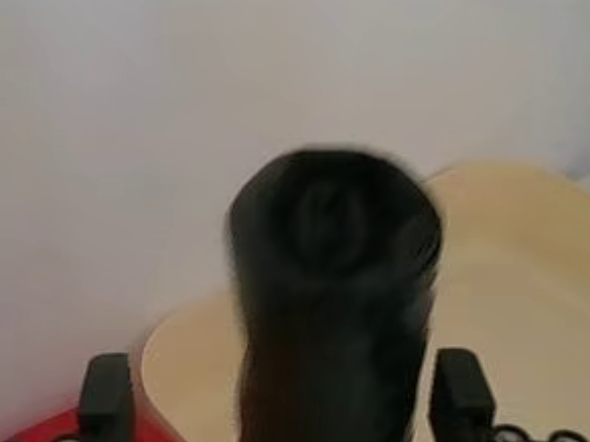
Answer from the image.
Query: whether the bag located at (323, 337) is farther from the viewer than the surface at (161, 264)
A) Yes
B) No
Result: B
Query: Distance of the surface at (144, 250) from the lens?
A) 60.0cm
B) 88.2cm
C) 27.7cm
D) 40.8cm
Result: D
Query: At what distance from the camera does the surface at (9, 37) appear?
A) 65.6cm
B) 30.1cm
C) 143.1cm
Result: B
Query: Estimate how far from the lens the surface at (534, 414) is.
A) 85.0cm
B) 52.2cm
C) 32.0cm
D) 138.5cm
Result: B
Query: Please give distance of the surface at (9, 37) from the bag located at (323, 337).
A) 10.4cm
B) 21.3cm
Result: B
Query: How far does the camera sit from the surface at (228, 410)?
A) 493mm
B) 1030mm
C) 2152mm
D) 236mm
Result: A
